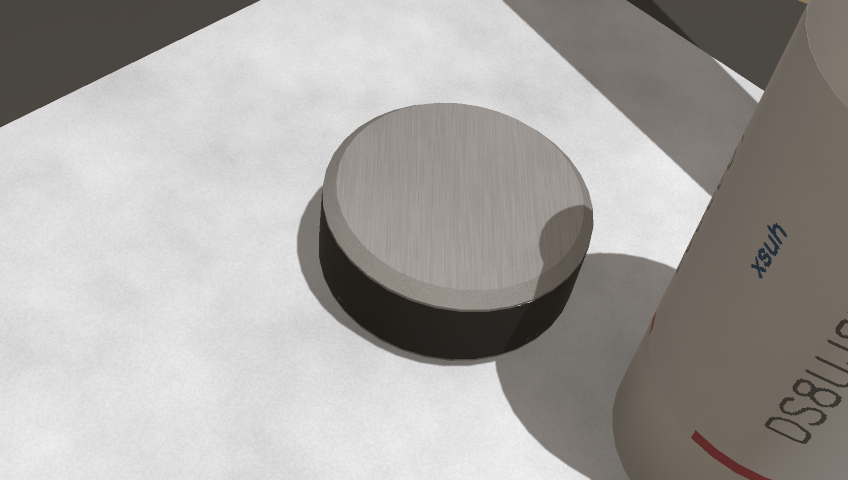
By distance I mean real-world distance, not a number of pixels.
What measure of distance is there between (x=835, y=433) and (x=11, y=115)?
28.7cm

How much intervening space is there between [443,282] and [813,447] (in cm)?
10.8

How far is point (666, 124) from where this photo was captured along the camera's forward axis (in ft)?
1.341

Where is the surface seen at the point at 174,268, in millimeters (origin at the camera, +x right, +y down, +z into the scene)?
(-80, 9, 338)

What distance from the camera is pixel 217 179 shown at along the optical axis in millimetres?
364

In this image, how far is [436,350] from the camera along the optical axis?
32.0 centimetres

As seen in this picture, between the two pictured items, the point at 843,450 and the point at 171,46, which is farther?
the point at 171,46

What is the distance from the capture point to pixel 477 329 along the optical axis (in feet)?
1.022

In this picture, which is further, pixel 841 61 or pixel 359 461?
pixel 359 461

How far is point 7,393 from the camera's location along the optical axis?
0.304m

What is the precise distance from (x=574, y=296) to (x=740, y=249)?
11.8 cm

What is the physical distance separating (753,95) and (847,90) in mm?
240

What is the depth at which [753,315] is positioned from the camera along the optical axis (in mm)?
237

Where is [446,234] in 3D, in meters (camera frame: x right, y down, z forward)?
(0.007, -0.002, 0.315)

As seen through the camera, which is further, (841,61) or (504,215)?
(504,215)

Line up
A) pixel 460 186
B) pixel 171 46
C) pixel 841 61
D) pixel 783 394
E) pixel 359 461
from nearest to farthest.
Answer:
pixel 841 61 → pixel 783 394 → pixel 359 461 → pixel 460 186 → pixel 171 46

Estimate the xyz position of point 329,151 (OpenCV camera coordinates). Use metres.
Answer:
(-0.034, -0.032, 0.379)

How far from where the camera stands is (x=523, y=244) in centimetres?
31.6

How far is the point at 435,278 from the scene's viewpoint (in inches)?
11.96

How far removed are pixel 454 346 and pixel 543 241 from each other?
0.135ft

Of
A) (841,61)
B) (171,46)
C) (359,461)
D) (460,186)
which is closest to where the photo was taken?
(841,61)

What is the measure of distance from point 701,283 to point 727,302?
1.2cm

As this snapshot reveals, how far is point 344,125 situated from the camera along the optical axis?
1.272 feet
